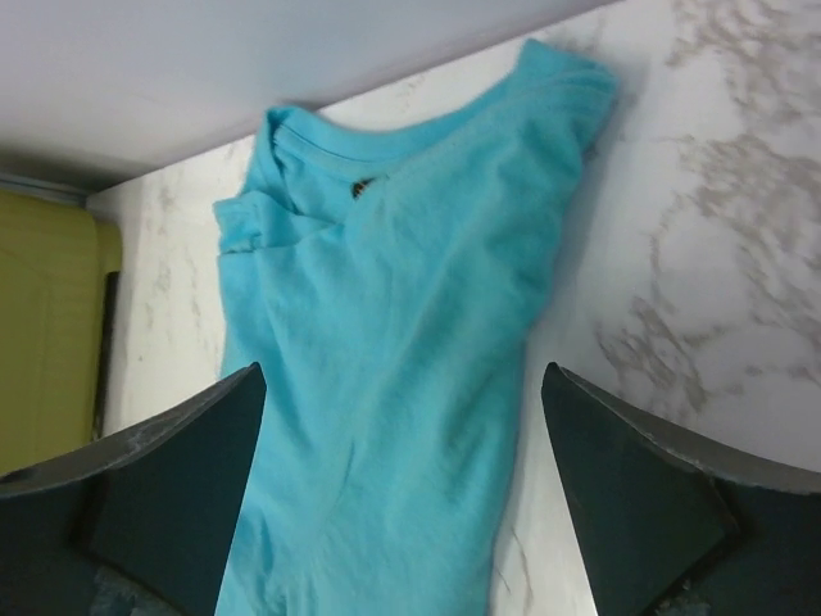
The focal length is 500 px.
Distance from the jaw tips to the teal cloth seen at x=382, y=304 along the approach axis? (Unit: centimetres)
5.0
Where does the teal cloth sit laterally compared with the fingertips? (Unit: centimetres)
left 0.8
